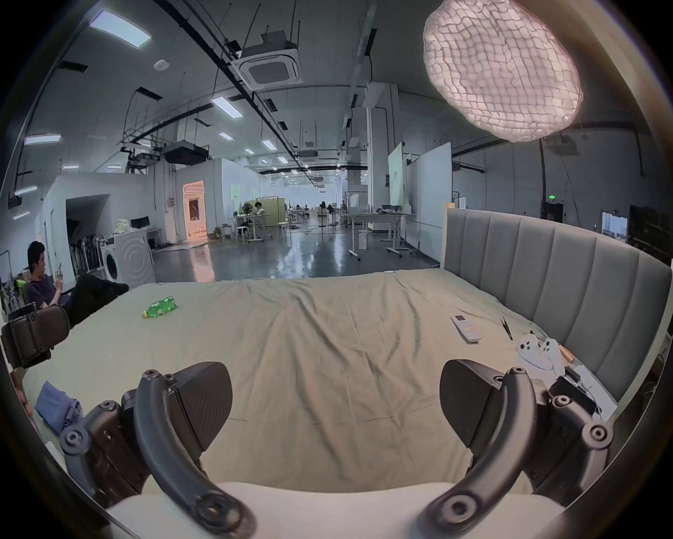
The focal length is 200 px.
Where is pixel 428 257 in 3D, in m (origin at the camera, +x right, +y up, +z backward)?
(1.598, 0.223, -3.232)

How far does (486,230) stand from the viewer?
0.678 metres

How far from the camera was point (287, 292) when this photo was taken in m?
0.828

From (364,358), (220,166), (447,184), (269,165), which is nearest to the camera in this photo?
(364,358)

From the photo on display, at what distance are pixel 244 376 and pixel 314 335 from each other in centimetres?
22.7

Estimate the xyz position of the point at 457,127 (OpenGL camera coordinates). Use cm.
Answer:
(478.2, 559.5, -557.3)

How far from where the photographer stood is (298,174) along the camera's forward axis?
6675mm

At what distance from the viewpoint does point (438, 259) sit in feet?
8.906

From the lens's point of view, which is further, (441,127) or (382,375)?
(441,127)

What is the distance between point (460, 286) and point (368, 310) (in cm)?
47.5

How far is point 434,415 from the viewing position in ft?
0.901

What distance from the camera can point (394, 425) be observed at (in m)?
0.271

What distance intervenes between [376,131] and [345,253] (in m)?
4.175

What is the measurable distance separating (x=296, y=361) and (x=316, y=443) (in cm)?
21.4

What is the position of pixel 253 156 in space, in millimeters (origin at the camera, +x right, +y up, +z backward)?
(-3255, 4422, -6525)

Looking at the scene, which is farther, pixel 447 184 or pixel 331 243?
pixel 331 243

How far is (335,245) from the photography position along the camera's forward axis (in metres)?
4.372

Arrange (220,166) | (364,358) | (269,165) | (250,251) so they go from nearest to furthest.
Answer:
(364,358), (250,251), (220,166), (269,165)

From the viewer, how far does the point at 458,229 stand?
875 millimetres

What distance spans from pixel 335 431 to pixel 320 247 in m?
4.022

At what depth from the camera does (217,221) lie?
19.617ft

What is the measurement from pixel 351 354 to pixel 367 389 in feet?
0.373

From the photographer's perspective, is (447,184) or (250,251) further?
(250,251)
